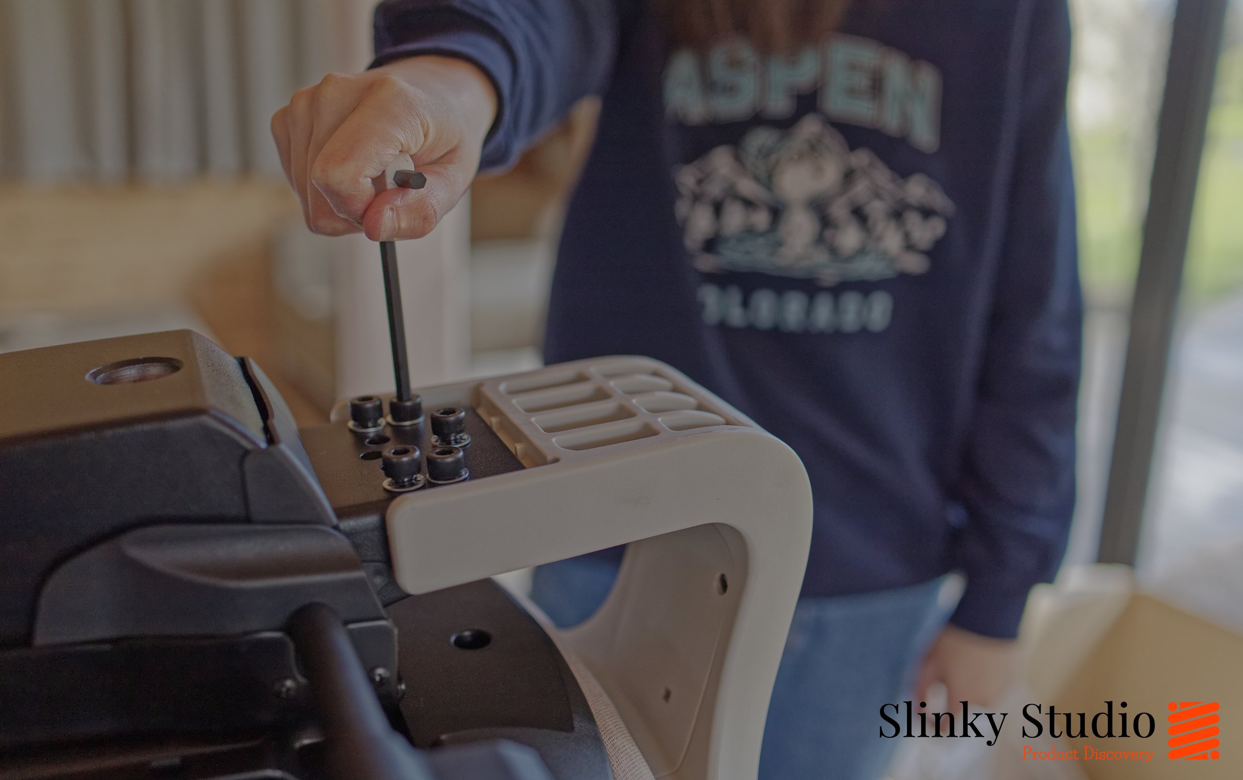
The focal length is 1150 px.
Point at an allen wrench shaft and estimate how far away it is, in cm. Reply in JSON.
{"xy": [396, 287], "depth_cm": 44.9}
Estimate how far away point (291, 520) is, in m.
0.393
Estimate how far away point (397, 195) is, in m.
0.436
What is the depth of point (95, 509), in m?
0.374
